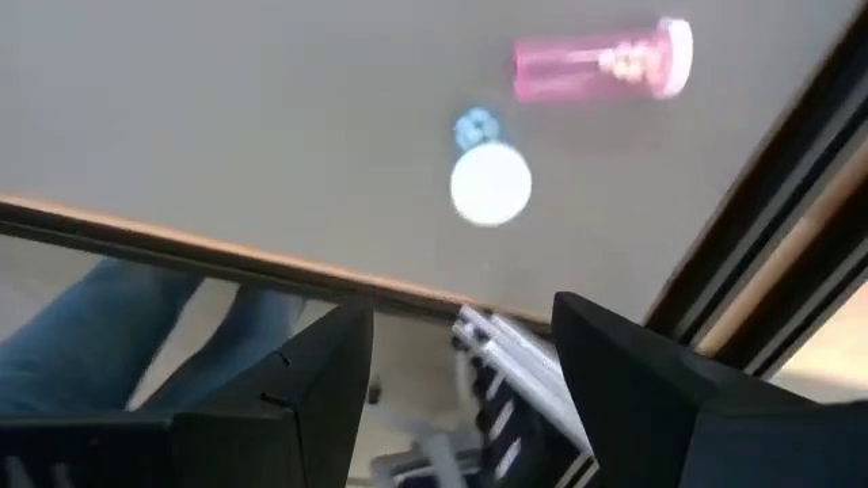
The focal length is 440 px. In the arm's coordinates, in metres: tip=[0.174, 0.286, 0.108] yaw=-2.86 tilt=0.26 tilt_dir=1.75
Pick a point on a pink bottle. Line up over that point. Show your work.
Pink bottle: at (628, 65)
Going straight down, the gripper lands at: (466, 217)
Offset right in the picture: about 0.061 m
Offset up in the picture: about 0.037 m
Picture right, in the arm's axes = (cos(yaw), sin(yaw)) = (cos(-2.86), sin(-2.86)) = (-0.961, -0.278)
Picture up, in the arm's axes = (-sin(yaw), cos(yaw)) = (0.278, -0.961)
Move = offset right * picture right + offset up * picture up = 0.061 * (-0.961, -0.278) + 0.037 * (0.278, -0.961) = (-0.048, -0.053) m
New position = tip + move = (0.174, 0.286) + (-0.048, -0.053) = (0.126, 0.233) m
Distance to move = sqrt((-0.048)^2 + (-0.053)^2) = 0.072 m
Lined up before the move (within 0.02 m)? 0.072 >= 0.02, so no
